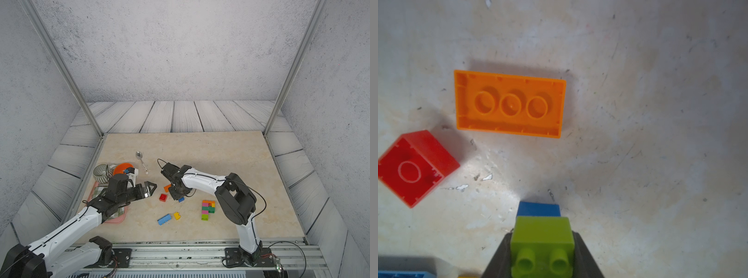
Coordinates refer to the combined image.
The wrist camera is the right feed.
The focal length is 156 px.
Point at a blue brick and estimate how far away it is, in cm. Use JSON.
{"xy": [538, 209], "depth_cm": 11.5}
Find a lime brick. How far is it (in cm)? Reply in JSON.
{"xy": [541, 232], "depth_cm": 7.5}
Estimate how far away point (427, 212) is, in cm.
12.4
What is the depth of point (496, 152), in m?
0.113
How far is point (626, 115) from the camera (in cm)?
10.7
